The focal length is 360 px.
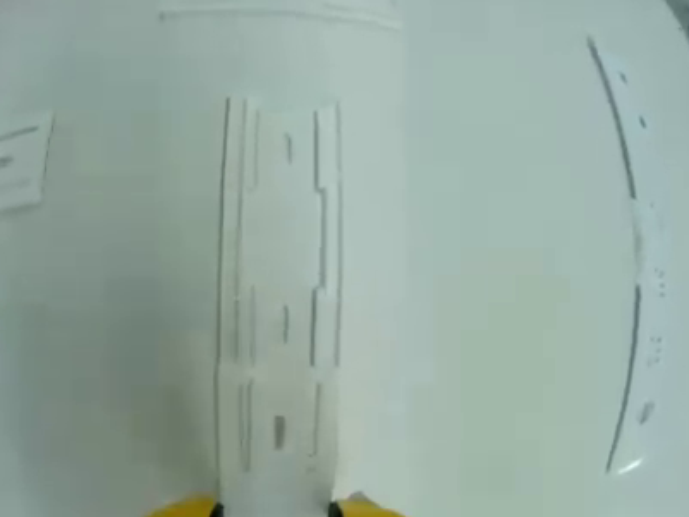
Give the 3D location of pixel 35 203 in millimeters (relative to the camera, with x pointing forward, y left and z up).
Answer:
(97, 110, 27)

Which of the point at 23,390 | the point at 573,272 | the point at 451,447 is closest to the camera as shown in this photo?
the point at 23,390

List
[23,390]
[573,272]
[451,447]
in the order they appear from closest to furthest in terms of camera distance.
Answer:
[23,390] → [451,447] → [573,272]

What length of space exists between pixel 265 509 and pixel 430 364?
81 millimetres

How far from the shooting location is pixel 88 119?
105 mm

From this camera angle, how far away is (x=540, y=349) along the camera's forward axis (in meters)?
0.146

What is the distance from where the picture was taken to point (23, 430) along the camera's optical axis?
0.086m

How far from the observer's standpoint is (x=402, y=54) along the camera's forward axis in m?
0.140

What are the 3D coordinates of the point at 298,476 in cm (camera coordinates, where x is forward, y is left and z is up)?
(10.8, 1.4, -7.5)

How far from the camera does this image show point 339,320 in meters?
0.121

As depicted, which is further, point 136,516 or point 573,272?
point 573,272

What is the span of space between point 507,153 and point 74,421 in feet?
0.685

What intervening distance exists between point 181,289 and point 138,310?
17 mm

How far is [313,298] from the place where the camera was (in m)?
0.119

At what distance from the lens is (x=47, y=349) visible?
3.69 inches

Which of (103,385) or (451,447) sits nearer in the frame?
(103,385)

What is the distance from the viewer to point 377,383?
0.407ft

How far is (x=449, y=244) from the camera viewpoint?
136 millimetres

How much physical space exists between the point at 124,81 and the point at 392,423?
0.167m

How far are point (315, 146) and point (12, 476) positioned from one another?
0.183 metres

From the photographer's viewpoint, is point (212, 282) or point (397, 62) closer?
point (212, 282)

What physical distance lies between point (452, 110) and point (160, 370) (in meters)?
0.153

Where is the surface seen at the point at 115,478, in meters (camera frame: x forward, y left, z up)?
(0.095, 0.083, -0.080)
